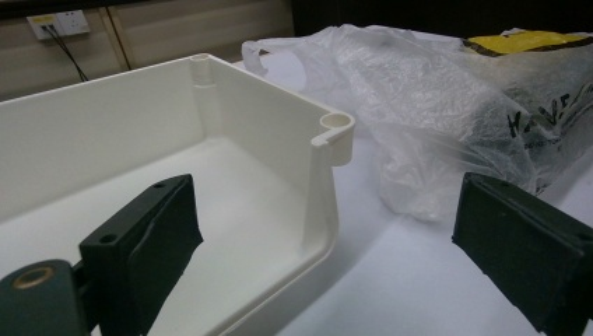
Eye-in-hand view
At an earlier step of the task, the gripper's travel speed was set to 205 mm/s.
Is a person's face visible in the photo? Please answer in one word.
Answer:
No
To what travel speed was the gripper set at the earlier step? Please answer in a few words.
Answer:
205 mm/s
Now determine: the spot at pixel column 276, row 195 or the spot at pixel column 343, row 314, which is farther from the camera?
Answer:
the spot at pixel column 276, row 195
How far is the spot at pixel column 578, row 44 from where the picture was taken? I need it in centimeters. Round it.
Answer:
roughly 21 centimeters
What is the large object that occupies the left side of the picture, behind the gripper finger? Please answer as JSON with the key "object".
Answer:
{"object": "white plastic bin"}
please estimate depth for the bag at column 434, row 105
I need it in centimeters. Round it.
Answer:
roughly 20 centimeters
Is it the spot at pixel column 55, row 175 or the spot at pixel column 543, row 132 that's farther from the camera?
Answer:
the spot at pixel column 55, row 175
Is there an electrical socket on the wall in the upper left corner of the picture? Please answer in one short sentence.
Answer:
Yes, there is an electrical socket on the wall.
